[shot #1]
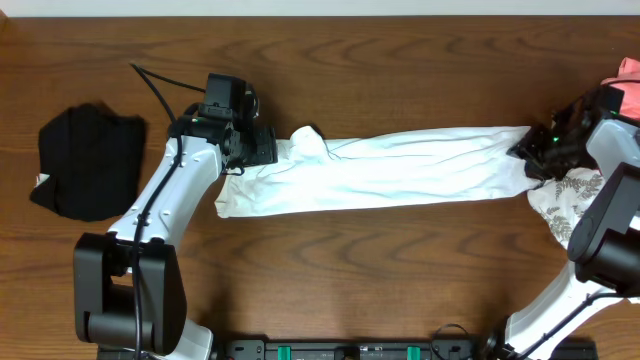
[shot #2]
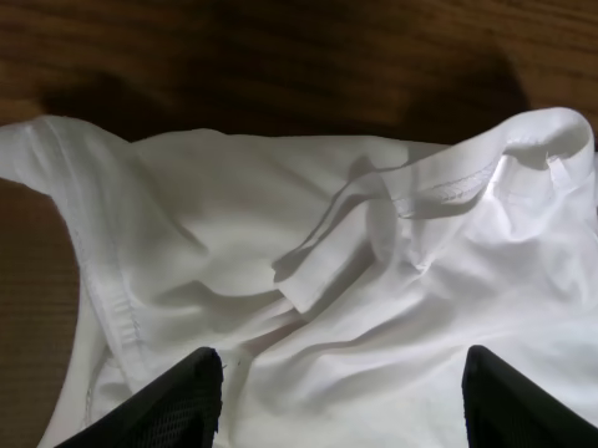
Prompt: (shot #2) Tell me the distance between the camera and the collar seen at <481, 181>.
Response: 17.2 cm

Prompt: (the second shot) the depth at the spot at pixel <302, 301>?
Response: 17.4 cm

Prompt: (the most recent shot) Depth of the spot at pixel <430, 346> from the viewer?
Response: 18.1 cm

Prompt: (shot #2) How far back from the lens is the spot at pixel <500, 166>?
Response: 17.3 cm

